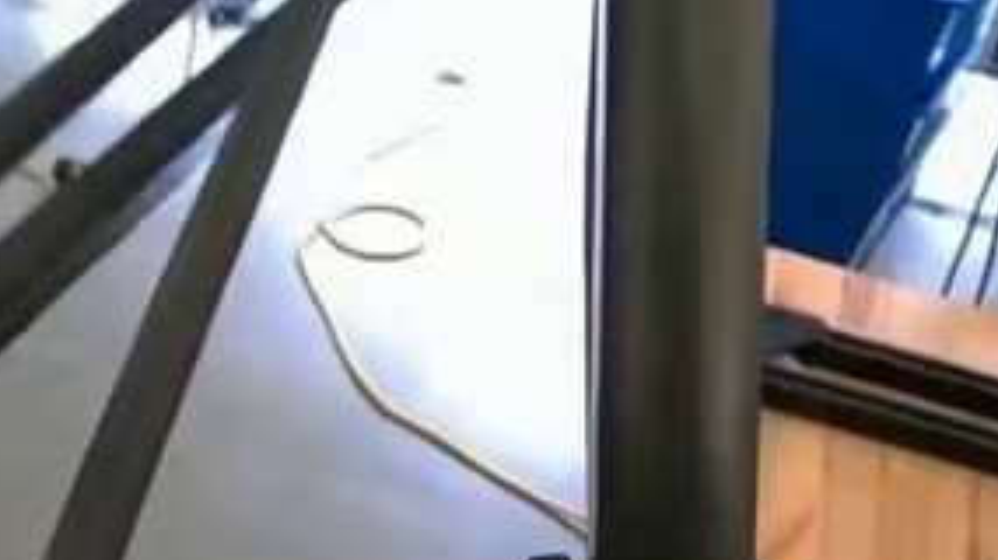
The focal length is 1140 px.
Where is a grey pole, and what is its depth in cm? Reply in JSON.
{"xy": [684, 64], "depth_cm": 8.1}
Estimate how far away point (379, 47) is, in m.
2.765
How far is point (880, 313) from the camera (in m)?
0.786
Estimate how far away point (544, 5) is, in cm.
308.9
